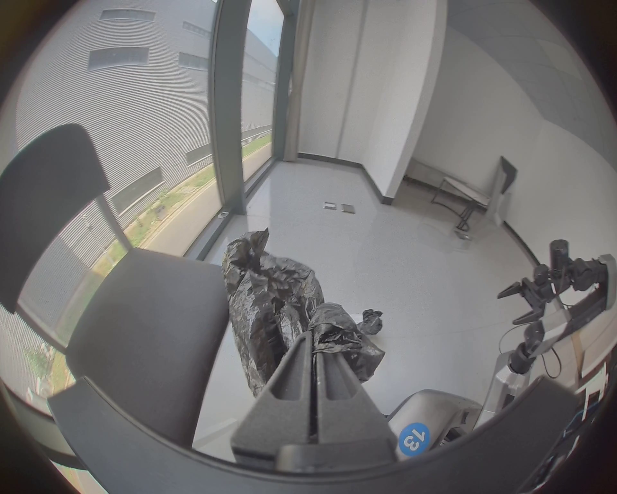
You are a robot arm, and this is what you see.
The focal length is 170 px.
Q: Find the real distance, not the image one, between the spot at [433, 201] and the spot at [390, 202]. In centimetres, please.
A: 105.7 cm.
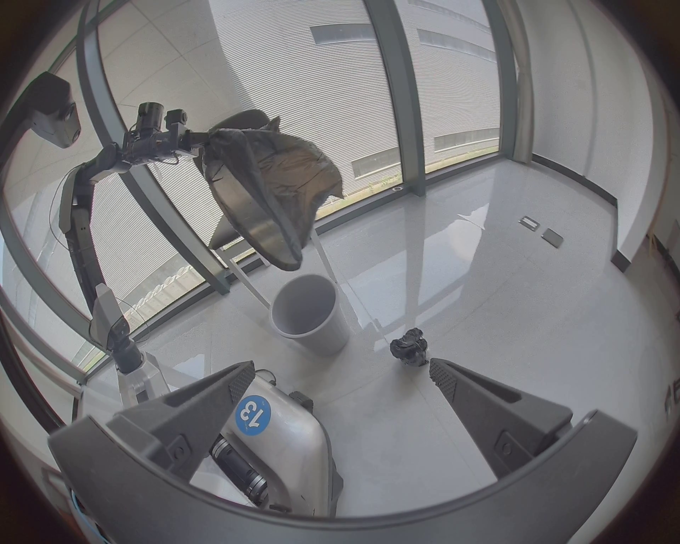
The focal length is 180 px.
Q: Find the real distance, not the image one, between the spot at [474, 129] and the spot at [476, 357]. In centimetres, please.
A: 191.2 cm.
